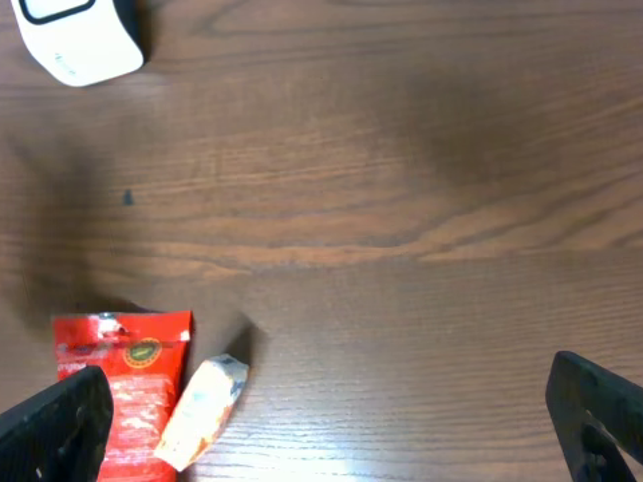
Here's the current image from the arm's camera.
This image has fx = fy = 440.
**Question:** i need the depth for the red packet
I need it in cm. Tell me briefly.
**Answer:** 34.9 cm.

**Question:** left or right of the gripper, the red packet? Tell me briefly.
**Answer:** That's left.

